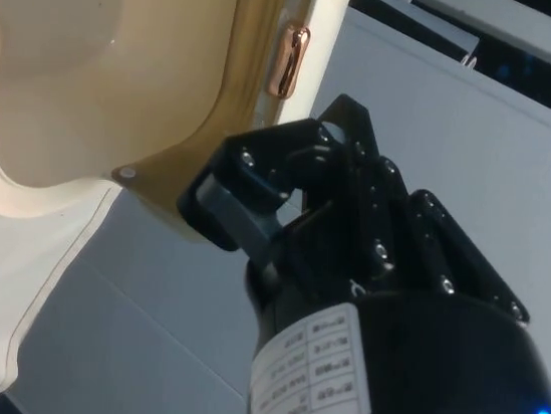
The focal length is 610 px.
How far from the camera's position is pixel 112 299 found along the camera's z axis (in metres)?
1.475

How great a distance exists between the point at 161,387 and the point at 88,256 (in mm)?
372

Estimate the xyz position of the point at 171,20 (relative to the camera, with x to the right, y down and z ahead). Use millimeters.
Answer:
(-92, -164, 540)

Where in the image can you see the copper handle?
[289,60]

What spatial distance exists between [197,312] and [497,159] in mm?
715

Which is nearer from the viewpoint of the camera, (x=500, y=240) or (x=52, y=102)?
(x=52, y=102)

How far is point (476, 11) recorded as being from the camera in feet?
5.841

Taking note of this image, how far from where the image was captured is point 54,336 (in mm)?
1531

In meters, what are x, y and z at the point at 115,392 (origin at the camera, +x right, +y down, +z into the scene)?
(-0.379, 0.439, 1.444)

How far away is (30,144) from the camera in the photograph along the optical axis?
463mm

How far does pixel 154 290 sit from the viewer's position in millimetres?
1433

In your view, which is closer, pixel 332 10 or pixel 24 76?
pixel 332 10

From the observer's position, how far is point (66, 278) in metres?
1.532

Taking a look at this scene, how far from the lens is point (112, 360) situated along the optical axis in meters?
1.458

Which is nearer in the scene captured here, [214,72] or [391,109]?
[214,72]

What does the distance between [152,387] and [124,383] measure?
0.076 m

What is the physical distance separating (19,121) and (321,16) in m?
0.291

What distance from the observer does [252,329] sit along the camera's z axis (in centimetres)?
133.3
